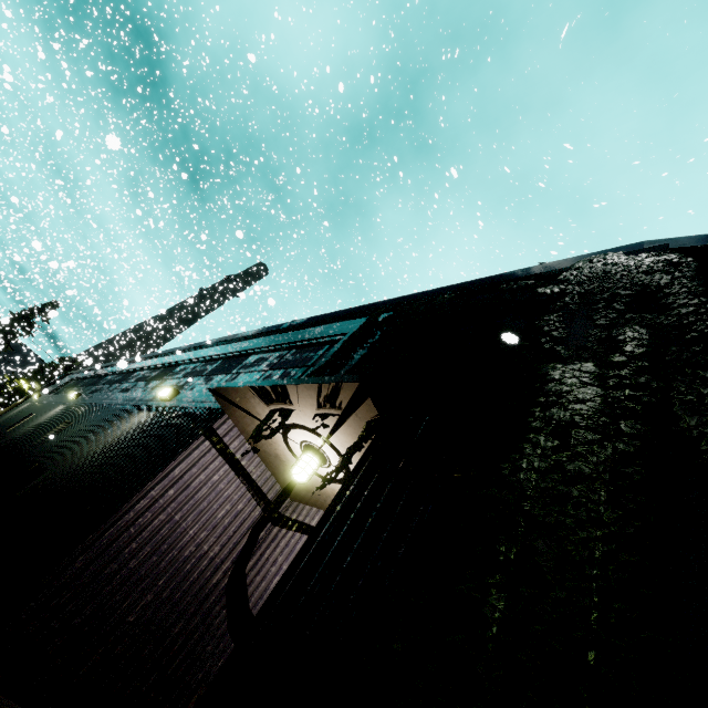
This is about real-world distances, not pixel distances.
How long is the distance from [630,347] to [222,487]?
5.20m

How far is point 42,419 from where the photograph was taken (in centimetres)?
1264

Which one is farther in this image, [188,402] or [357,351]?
[188,402]

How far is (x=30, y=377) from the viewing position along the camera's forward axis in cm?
4697

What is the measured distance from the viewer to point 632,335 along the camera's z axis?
2.45 metres

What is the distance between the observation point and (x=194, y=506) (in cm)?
495

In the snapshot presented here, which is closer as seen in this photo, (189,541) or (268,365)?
(189,541)

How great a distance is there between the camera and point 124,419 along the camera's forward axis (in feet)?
25.3

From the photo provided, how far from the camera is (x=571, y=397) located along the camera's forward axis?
7.13ft

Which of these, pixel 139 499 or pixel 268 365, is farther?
pixel 268 365

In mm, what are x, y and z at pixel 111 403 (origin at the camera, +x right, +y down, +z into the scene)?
(-6741, 1367, 9828)

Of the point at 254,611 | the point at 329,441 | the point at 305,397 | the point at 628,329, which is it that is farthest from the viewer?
the point at 254,611

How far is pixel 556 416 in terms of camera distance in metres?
2.11

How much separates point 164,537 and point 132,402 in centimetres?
531

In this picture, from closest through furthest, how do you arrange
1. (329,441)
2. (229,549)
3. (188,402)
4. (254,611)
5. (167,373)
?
(329,441) < (254,611) < (229,549) < (188,402) < (167,373)

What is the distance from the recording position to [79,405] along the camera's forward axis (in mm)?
11820

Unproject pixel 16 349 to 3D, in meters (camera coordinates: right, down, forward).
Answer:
(-52.15, -0.77, 54.62)

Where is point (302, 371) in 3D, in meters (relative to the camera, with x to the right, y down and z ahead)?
(-0.86, 0.29, 5.92)

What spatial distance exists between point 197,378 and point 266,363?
8.02 ft

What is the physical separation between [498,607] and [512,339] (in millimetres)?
1745

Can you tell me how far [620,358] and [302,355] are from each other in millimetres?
5057

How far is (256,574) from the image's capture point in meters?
5.14

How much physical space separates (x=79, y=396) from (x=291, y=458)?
12691 millimetres
